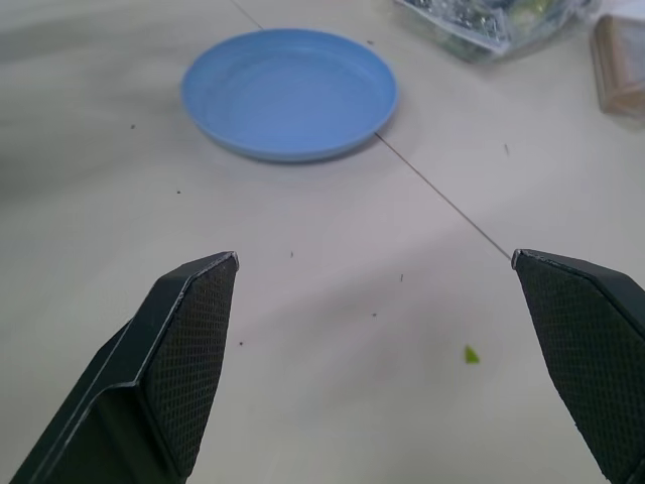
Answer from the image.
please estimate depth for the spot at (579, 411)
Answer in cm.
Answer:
7.7 cm
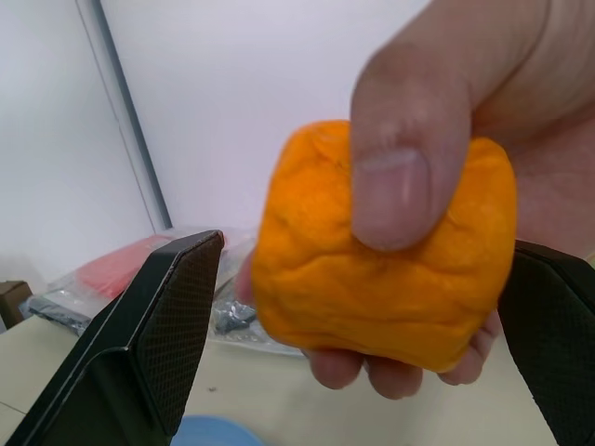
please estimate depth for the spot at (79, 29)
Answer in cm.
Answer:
75.8 cm
